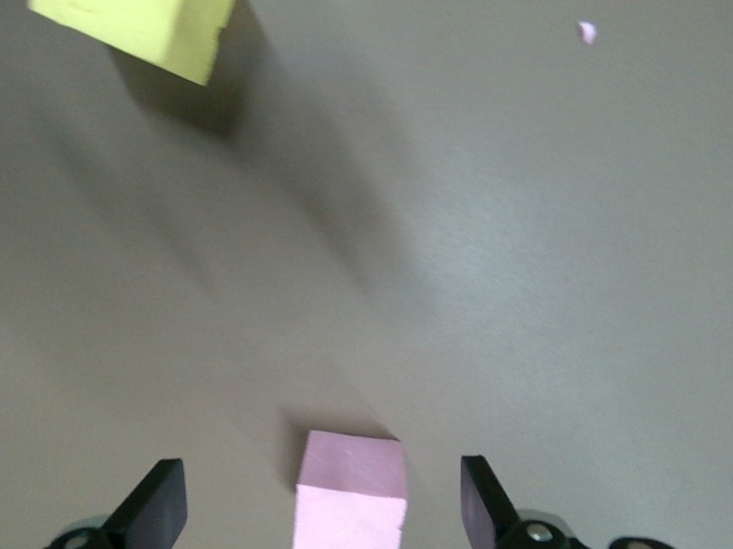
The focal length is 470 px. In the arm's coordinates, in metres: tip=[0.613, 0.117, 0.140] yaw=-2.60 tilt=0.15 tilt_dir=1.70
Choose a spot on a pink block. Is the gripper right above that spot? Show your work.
Pink block: pixel (350, 502)
Going straight down, the gripper lands at: (349, 328)
Gap right in the picture ~ 0.002 m
Gap up in the picture ~ -0.089 m
Picture right, in the arm's axes = (cos(yaw), sin(yaw)) = (cos(-2.60), sin(-2.60)) = (-0.857, -0.516)
Picture up, in the arm's axes = (-sin(yaw), cos(yaw)) = (0.516, -0.857)
Move = gap right * picture right + gap up * picture up = 0.002 * (-0.857, -0.516) + (-0.089) * (0.516, -0.857) = (-0.048, 0.075) m
New position = tip + move = (0.613, 0.117) + (-0.048, 0.075) = (0.565, 0.192) m
Length of the move = sqrt((-0.048)**2 + 0.075**2) = 0.089 m
Lined up (within 0.02 m)? 0.089 >= 0.02, so no
